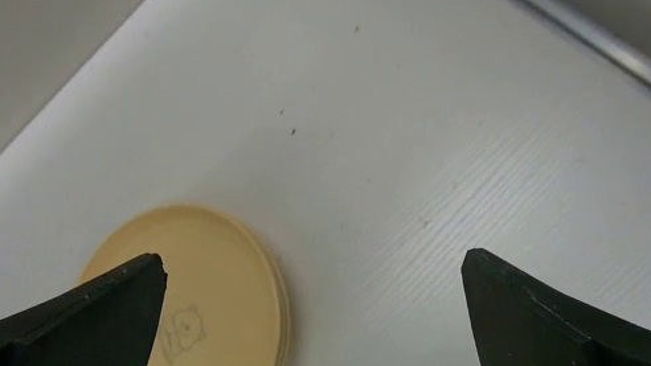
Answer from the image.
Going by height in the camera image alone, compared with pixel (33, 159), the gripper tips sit lower.
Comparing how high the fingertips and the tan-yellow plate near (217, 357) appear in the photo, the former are higher.
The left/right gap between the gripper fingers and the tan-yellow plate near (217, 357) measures 84 mm left.
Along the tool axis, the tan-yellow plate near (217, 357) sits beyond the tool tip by 86 mm.
